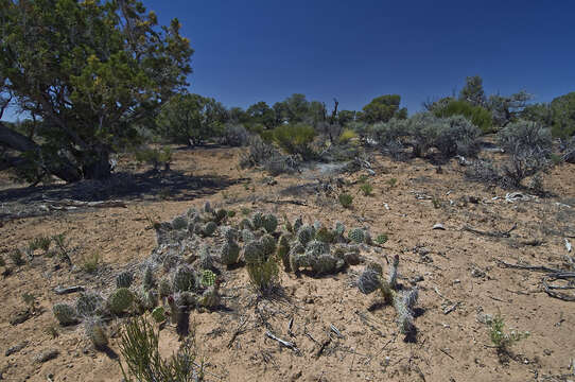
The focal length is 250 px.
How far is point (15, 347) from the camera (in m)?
1.861
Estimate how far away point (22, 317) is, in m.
2.211
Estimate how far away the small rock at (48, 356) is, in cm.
176.9
